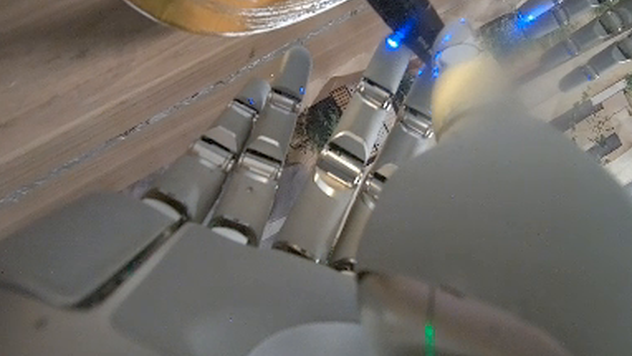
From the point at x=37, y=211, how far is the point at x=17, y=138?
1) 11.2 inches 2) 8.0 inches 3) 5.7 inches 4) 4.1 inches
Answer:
2
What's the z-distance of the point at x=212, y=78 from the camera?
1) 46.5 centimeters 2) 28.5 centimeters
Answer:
2
